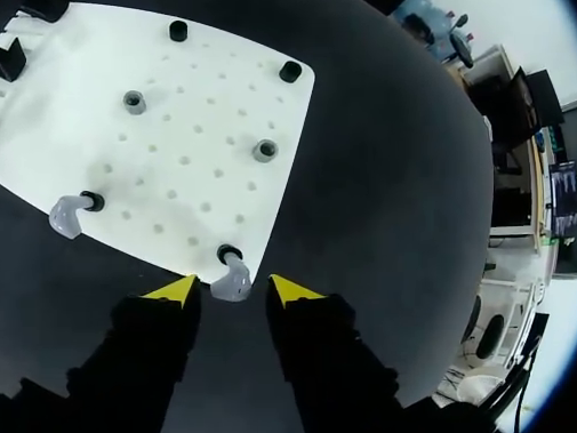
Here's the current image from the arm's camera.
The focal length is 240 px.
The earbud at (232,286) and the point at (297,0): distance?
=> 9.5 in
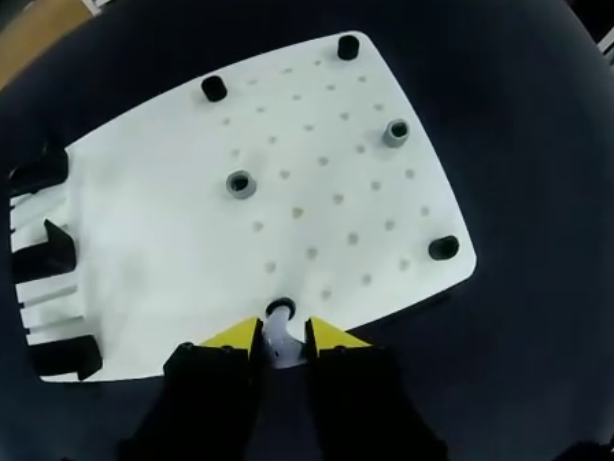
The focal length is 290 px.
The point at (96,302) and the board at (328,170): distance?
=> 5.9 in
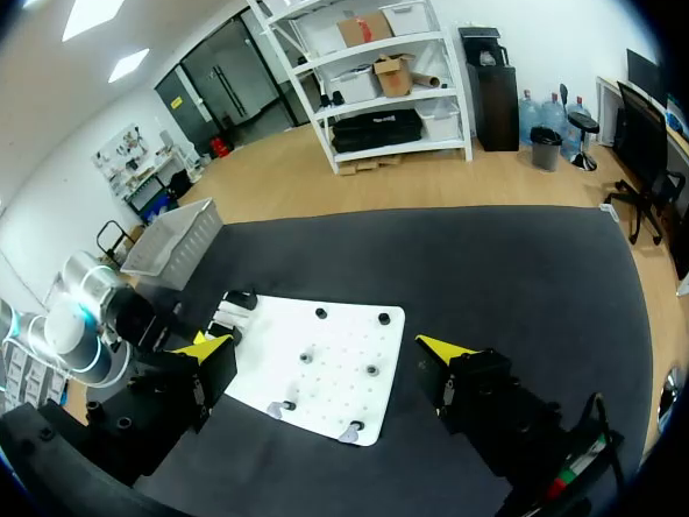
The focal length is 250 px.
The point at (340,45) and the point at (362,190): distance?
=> 47.6 in
